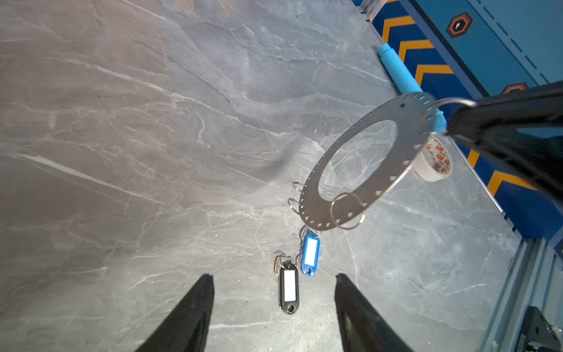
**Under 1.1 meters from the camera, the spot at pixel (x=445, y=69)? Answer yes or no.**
Yes.

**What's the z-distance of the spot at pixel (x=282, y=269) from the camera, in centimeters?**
Around 23.3 centimeters.

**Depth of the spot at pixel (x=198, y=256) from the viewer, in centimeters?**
Around 21.0 centimeters.

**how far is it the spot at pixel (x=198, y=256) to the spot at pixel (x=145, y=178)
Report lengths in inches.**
Around 3.9 inches.

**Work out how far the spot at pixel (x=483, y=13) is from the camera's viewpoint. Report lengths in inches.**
Around 17.6 inches.

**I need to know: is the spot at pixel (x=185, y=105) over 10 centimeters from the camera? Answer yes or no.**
Yes.

